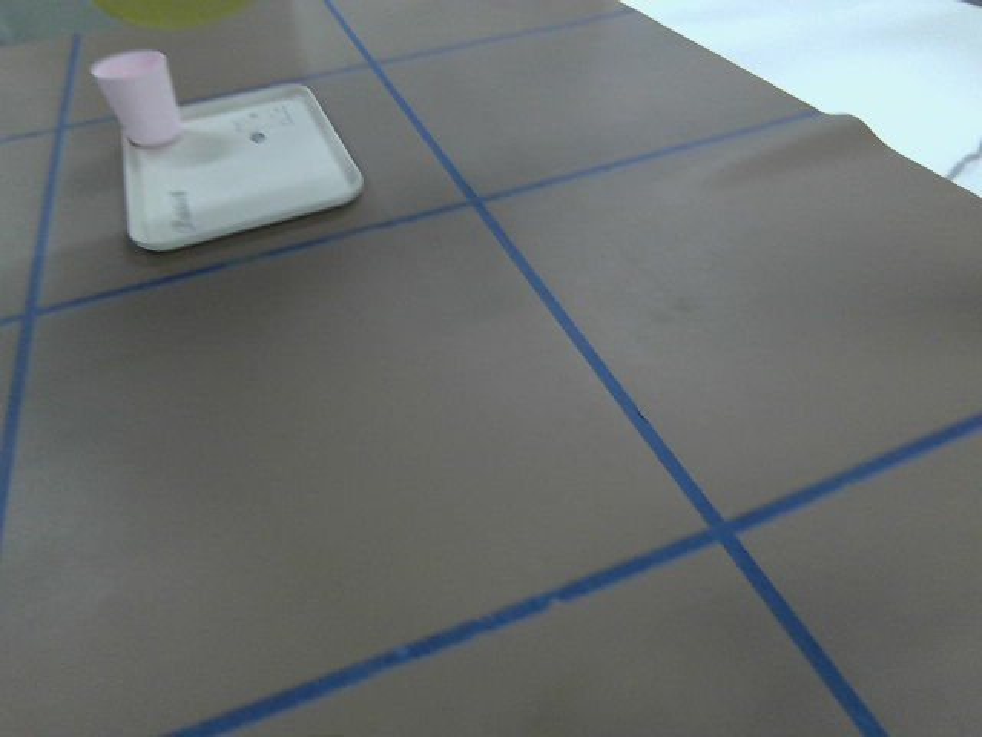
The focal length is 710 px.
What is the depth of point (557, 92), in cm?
85.2
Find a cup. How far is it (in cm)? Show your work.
Location: (134, 83)
Opposite edges: (125, 53), (149, 147)
Size in the image = sqrt((149 - 125)**2 + (147 - 53)**2) = 97 px
Actual size ~ 10.9 cm
Depth = focal length * actual size / size in the image = 710 * 10.9 / 97 = 79.8 cm
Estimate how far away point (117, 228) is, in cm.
68.9
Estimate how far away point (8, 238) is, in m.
0.688
